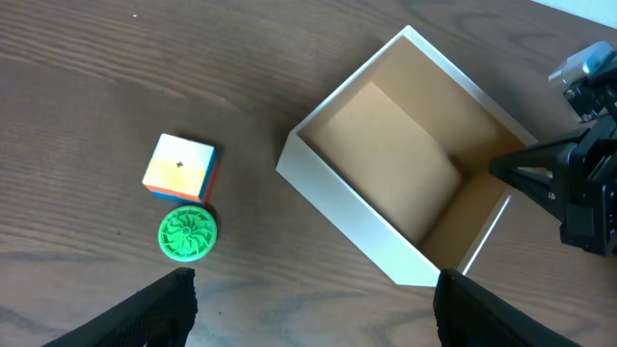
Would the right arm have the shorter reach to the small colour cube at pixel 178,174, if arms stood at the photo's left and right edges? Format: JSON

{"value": "no"}

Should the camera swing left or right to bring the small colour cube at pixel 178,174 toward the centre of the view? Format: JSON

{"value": "left"}

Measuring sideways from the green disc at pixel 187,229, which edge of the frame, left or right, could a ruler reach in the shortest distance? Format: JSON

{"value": "left"}

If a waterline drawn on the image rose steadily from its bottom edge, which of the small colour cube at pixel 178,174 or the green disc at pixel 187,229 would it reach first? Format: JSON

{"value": "the green disc"}

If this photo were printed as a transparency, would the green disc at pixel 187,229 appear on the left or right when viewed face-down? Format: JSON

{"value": "right"}

